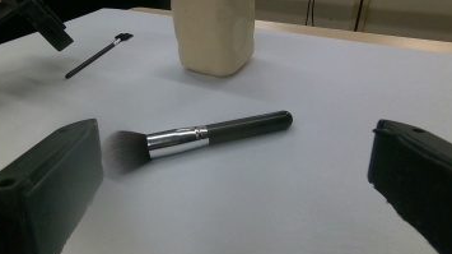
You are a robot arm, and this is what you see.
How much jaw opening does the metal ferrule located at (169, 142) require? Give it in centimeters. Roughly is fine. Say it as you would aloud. two centimetres
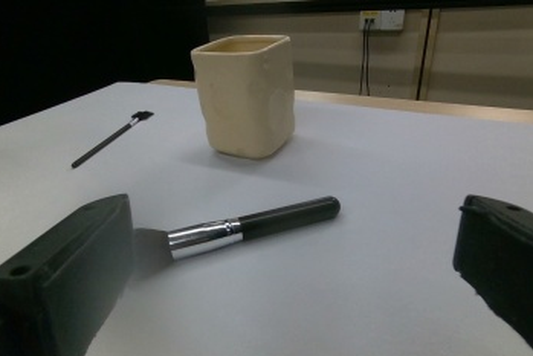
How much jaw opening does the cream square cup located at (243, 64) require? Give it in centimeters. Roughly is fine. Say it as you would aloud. nine centimetres
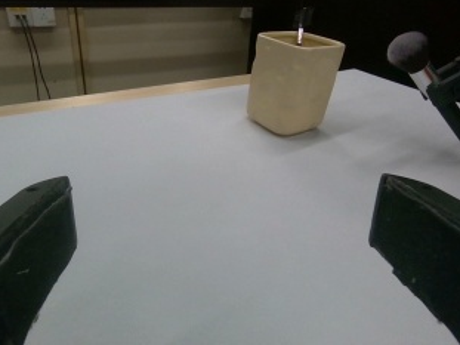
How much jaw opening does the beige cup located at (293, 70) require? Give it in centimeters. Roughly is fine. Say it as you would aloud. ten centimetres
